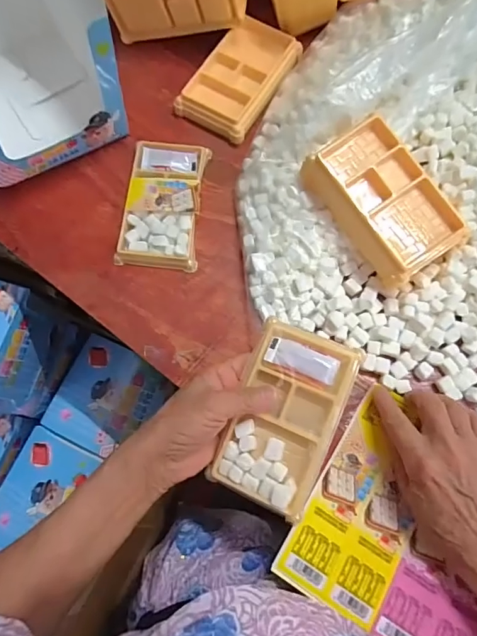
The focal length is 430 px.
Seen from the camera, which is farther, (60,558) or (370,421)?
(370,421)

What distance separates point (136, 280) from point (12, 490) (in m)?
0.373

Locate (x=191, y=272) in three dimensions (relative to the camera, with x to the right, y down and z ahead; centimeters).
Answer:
(-4.5, -4.4, 41.2)

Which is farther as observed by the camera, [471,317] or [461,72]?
[461,72]

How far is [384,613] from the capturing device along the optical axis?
1.073 ft

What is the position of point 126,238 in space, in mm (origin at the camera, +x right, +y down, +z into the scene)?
(-107, -76, 408)

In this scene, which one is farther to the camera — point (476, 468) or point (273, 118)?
point (273, 118)

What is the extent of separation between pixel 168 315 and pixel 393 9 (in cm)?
38.9

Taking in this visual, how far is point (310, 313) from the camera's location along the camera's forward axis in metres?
0.391

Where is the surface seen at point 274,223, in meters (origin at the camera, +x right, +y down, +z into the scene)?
(0.034, -0.089, 0.402)

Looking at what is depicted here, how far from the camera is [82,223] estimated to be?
0.425m

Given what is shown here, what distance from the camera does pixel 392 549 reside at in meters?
0.342

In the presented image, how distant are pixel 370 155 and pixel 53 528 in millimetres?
388

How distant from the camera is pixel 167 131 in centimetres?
46.4

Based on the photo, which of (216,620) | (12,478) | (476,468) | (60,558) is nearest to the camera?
(216,620)

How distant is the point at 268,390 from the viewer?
323mm

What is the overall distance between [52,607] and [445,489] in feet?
0.916

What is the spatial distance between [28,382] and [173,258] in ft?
0.956

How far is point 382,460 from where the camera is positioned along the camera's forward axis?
14.28 inches

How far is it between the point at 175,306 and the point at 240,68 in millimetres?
271

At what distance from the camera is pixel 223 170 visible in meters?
0.446

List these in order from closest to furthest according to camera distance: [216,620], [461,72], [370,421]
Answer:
[216,620]
[370,421]
[461,72]

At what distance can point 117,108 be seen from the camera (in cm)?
41.6
